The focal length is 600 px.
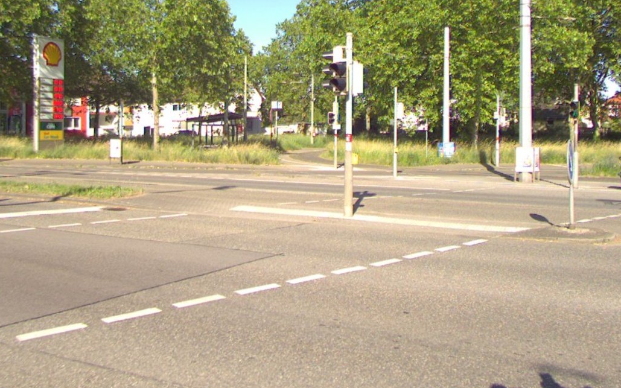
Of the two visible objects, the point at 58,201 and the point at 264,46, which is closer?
the point at 58,201

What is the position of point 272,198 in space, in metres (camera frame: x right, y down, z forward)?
(-0.90, 0.09, 13.97)

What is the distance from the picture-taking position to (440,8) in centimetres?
3509

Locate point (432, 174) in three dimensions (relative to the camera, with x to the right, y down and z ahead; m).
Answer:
(5.06, -0.86, 25.98)

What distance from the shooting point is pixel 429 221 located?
35.1 feet

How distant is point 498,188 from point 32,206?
13.2 meters

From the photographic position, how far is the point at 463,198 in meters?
15.3

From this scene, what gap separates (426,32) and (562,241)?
3612 cm

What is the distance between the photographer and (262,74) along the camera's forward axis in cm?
6408

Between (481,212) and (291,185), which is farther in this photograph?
(291,185)

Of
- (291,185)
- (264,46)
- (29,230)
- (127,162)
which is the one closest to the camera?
(29,230)

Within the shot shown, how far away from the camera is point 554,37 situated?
33345 mm

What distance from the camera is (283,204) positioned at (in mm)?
12644

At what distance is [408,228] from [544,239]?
1935mm

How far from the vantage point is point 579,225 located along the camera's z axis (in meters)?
9.97

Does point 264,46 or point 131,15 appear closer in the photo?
point 131,15

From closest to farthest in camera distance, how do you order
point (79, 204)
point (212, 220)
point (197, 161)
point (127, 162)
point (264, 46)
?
point (212, 220) → point (79, 204) → point (127, 162) → point (197, 161) → point (264, 46)

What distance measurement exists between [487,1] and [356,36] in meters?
17.3

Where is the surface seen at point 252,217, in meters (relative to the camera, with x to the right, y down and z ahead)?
(-1.06, 0.40, 10.79)

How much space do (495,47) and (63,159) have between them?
87.8 feet

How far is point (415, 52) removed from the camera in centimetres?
4169

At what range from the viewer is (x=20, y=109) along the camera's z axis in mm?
61782

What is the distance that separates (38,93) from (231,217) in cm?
2733
